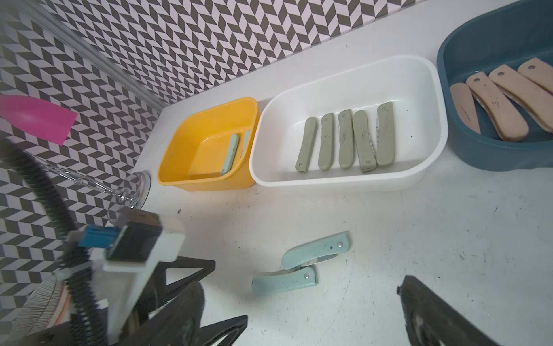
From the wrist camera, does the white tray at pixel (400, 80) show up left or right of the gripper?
Right.

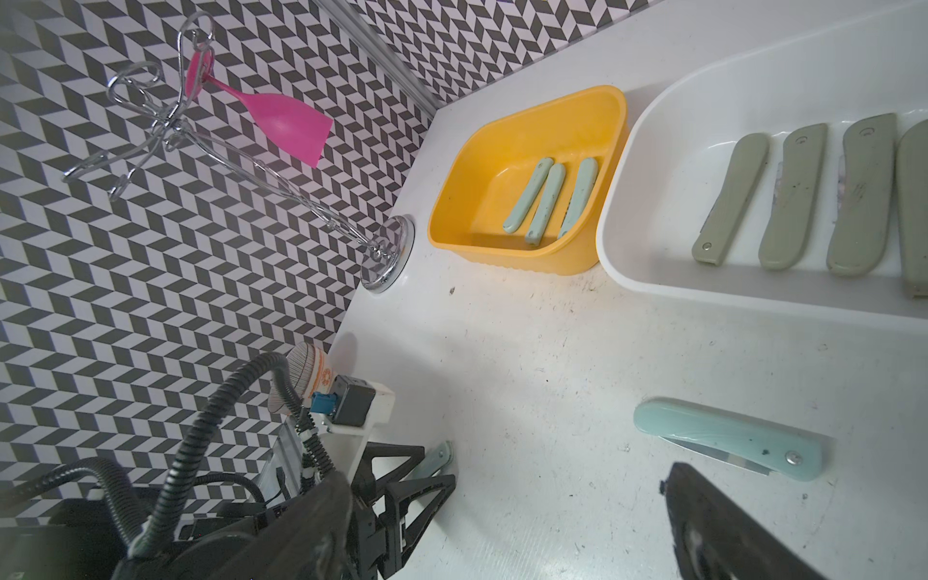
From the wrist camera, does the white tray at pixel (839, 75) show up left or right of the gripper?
Right.

